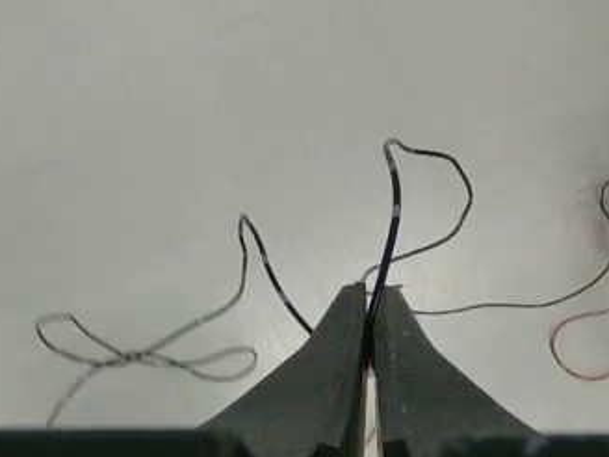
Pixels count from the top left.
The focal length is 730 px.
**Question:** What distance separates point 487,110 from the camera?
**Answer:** Roughly 46.9 centimetres.

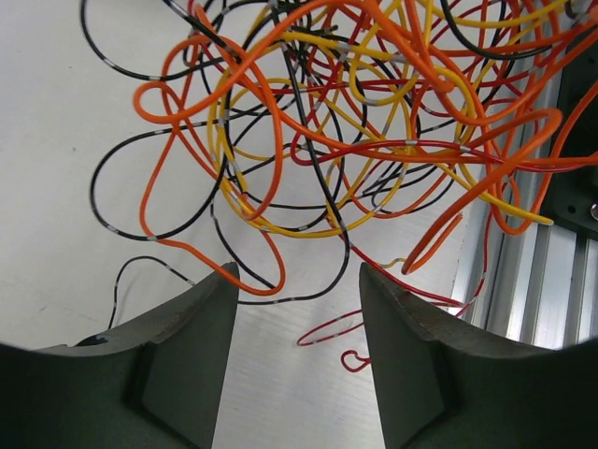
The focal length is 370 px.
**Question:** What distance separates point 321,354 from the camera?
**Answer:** Roughly 21.8 centimetres.

